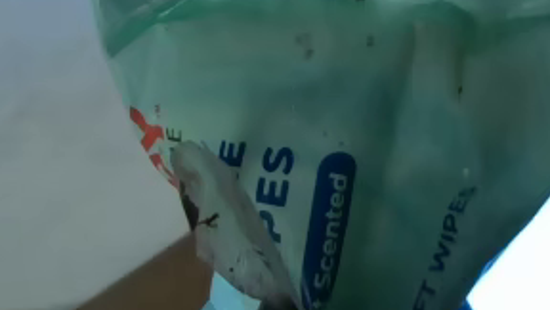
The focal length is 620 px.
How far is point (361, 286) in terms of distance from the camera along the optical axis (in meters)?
0.077

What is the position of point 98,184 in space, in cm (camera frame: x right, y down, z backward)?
(-9.0, 1.5, -33.6)

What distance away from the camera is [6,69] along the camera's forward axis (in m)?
0.245

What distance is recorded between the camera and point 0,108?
0.267m

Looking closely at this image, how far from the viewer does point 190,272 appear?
39.9 centimetres

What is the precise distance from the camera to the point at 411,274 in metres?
0.076

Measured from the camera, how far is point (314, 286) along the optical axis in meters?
0.078

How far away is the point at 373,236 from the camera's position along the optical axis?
0.079m

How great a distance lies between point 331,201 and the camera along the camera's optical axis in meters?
0.081

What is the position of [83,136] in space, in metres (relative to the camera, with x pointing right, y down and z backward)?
(-0.086, -0.009, -0.294)

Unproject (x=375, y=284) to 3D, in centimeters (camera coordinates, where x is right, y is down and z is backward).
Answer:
(1.2, 1.6, -7.7)

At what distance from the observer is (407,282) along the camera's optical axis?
0.250ft
